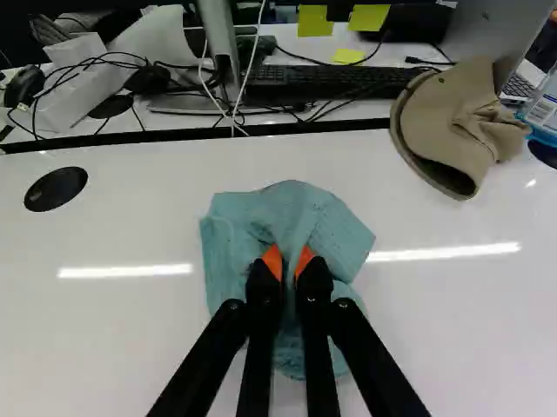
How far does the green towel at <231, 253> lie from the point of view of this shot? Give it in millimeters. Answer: Roughly 183 mm.
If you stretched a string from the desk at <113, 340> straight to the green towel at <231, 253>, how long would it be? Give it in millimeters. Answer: Roughly 144 mm in a straight line.
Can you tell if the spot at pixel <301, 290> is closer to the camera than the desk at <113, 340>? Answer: Yes
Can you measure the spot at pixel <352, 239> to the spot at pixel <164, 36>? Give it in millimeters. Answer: Estimated: 562 mm.
